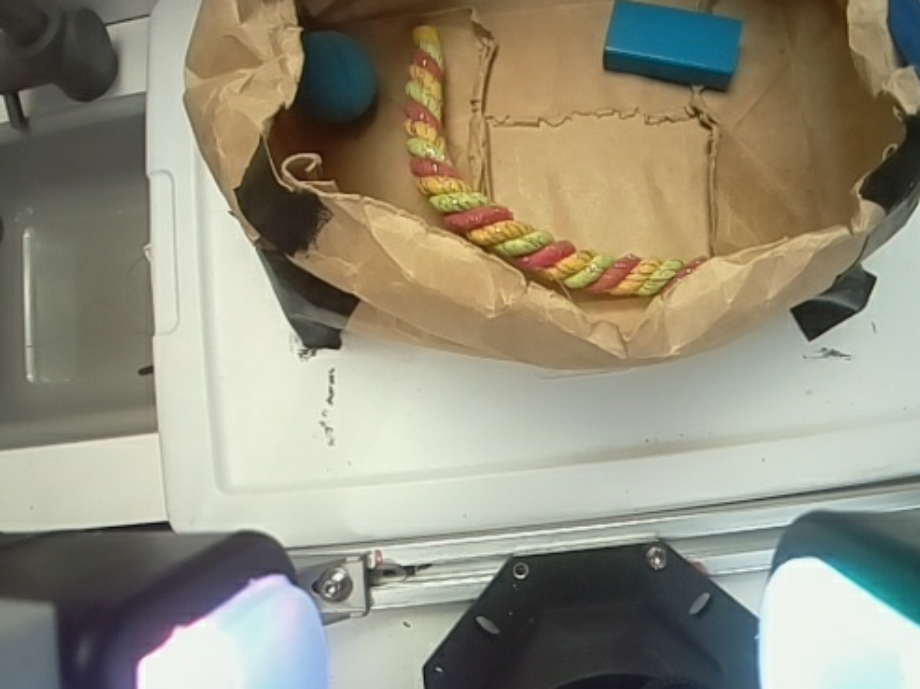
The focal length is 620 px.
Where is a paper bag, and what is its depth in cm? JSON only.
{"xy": [512, 295], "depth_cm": 16.8}
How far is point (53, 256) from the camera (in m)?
0.38
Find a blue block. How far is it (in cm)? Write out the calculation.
Pixel: (672, 42)
Edge pixels: (607, 35), (738, 55)
Apparent span = sqrt((738 - 607)^2 + (55 - 35)^2) = 133 px
Actual span ≈ 6.2 cm
Depth = focal length * actual span / apparent span = 620 * 6.2 / 133 = 28.9 cm
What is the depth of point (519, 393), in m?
0.29
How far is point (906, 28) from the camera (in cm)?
18.5
